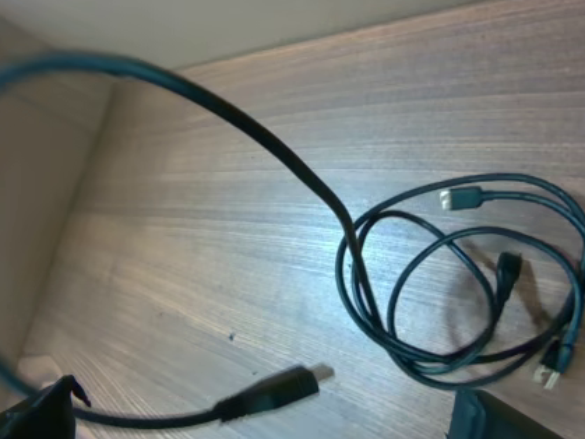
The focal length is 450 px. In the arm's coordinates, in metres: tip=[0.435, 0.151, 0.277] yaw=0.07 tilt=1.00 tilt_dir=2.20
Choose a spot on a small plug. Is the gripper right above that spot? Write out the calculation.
Small plug: pixel (461, 197)
Where the gripper would land: (542, 417)
Gap right in the image ≈ -0.028 m
Gap up in the image ≈ 0.170 m
Image right, in the arm's axes = (cos(yaw), sin(yaw)) = (cos(0.07), sin(0.07)) = (0.998, 0.070)
Image up, in the arm's axes = (-sin(yaw), cos(yaw)) = (-0.070, 0.998)
Move = gap right × image right + gap up × image up = -0.028 × (0.998, 0.070) + 0.170 × (-0.070, 0.998) = (-0.040, 0.168) m
New position = tip + move = (0.435, 0.151) + (-0.040, 0.168) = (0.395, 0.319) m
Length of the move = √((-0.040)² + 0.168²) = 0.173 m
Lined up (within 0.02 m)? 0.173 ≥ 0.02, so no
